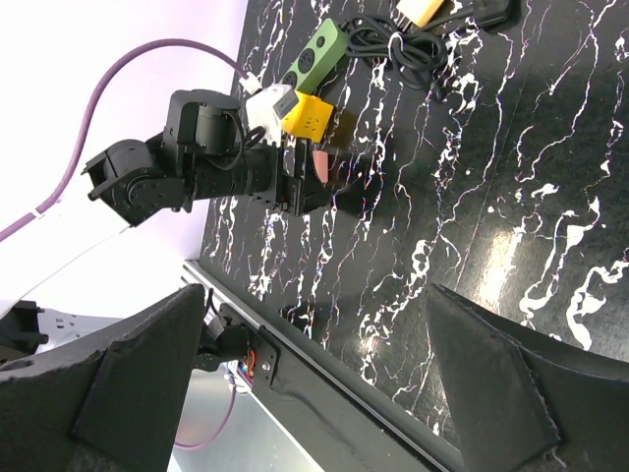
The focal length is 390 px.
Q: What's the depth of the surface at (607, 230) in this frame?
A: 32.4 centimetres.
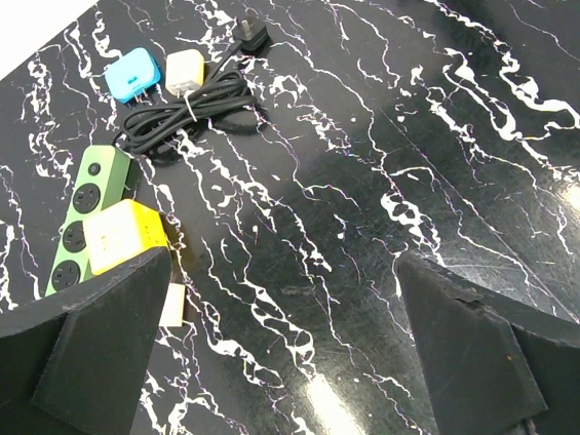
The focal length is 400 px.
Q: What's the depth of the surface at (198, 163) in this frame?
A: 46.0 centimetres.
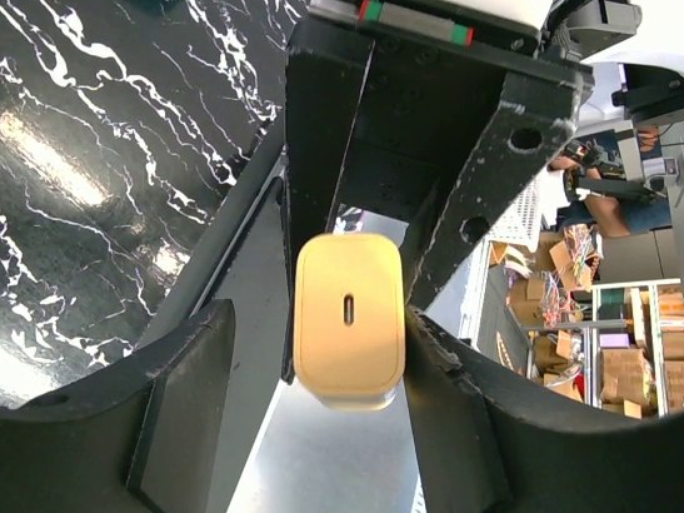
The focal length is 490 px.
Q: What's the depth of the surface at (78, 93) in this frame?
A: 37.9 centimetres.
